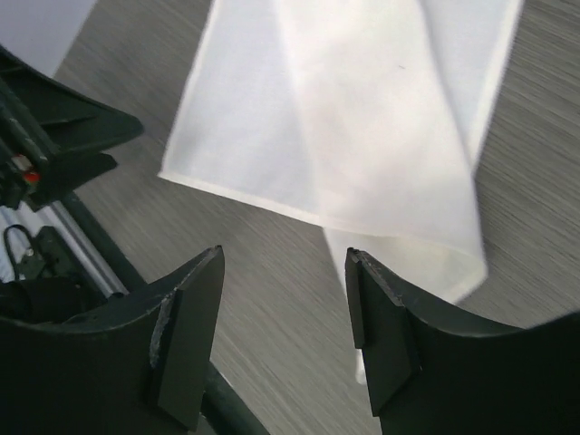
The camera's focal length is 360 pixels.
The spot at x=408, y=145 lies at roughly 27.2 centimetres from the camera.
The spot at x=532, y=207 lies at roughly 23.8 centimetres from the camera.
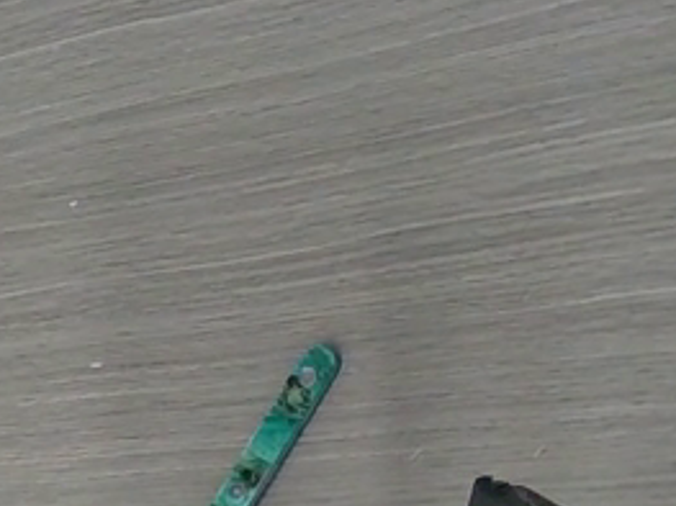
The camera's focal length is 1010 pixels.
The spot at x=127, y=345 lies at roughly 36.8 centimetres from the camera.
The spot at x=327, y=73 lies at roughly 36.6 centimetres from the camera.
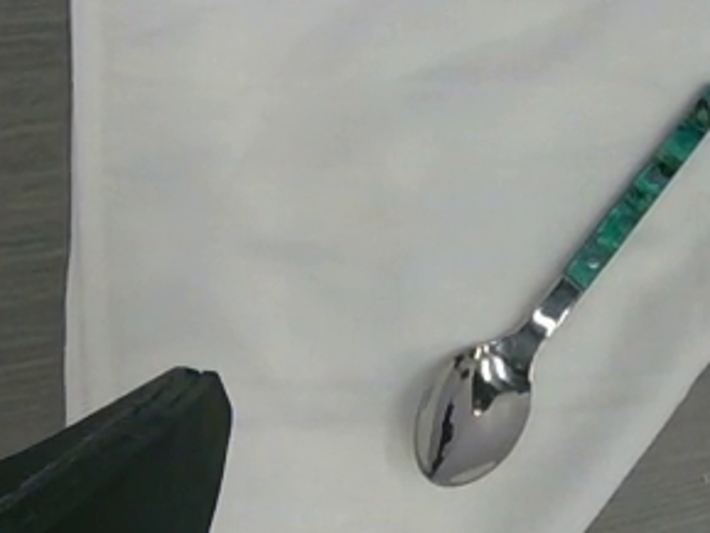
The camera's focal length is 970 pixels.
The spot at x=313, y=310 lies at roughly 38.7 centimetres from the camera.
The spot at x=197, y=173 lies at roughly 39.0 centimetres from the camera.
